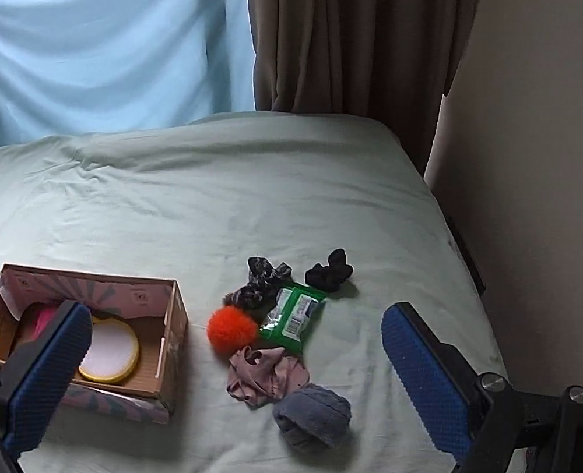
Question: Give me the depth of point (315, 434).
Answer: 0.372 meters.

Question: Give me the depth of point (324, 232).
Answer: 0.663 meters.

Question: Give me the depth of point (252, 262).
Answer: 0.557 meters.

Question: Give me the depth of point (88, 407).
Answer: 0.404 meters.

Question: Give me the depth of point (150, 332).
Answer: 0.506 meters.

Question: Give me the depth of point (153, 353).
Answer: 0.484 meters.

